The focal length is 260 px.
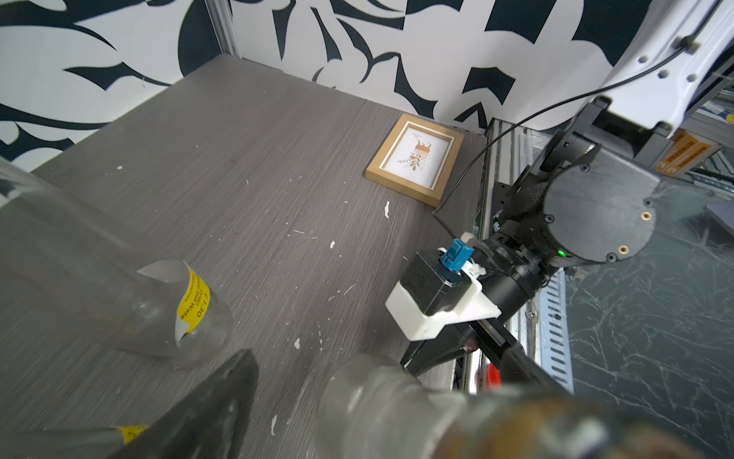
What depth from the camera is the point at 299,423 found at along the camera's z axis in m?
0.272

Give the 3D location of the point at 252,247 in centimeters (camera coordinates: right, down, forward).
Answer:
(-18.0, 3.8, 37.8)

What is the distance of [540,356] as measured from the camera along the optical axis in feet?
1.098

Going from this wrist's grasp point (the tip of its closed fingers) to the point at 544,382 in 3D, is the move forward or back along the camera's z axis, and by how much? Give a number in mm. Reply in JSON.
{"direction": "back", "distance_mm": 20}

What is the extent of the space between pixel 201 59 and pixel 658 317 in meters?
1.044

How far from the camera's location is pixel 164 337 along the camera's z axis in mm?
209

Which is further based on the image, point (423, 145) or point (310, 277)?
point (423, 145)

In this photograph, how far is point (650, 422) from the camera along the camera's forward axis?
299 mm

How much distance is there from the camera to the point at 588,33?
46.6 cm

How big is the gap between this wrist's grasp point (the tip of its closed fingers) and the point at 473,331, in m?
0.138

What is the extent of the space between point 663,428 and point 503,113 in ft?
1.828

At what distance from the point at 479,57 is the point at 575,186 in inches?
20.02

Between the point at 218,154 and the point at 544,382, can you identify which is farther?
the point at 218,154

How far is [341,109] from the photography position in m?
0.590

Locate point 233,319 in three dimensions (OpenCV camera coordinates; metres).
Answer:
(-0.177, 0.116, 0.322)

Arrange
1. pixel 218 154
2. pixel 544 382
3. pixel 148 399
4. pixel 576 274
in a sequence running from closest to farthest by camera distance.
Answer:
pixel 544 382 < pixel 148 399 < pixel 576 274 < pixel 218 154

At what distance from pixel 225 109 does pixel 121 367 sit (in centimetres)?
45.9

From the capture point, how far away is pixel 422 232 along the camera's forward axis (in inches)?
16.72

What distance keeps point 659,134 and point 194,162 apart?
59.8 centimetres

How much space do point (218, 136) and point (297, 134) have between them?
150 millimetres

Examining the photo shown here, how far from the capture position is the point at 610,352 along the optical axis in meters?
0.345

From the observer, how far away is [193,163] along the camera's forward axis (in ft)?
1.496

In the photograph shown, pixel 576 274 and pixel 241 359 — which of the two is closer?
pixel 241 359

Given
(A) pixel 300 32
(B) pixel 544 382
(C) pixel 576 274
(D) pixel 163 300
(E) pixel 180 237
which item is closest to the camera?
(B) pixel 544 382

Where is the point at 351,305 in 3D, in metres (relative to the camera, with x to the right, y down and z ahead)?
(-0.031, 0.107, 0.347)

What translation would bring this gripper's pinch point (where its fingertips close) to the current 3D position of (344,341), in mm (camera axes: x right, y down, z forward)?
(-37, 92, 226)

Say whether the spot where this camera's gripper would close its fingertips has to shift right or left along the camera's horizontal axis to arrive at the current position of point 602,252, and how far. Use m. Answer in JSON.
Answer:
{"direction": "right", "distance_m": 0.129}
